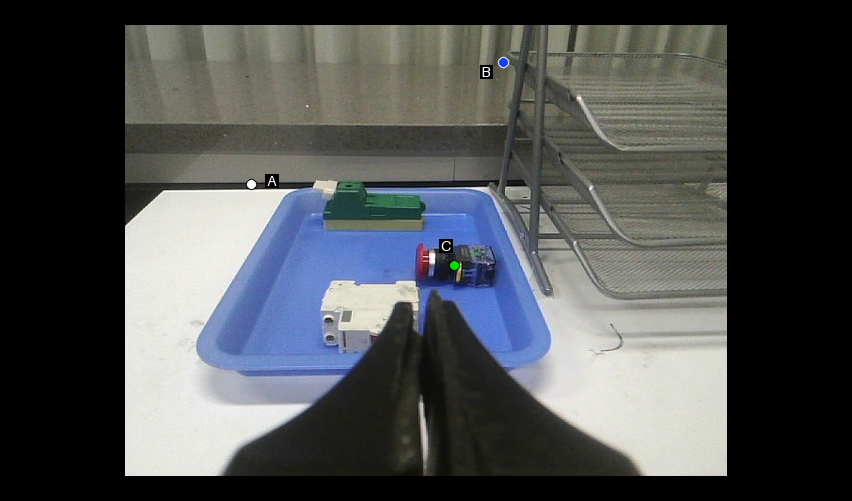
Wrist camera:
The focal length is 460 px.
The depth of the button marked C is 448 millimeters.
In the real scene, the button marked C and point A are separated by 378 millimeters, point to point.
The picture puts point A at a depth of 677 millimeters.
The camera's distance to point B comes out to 1198 millimeters.
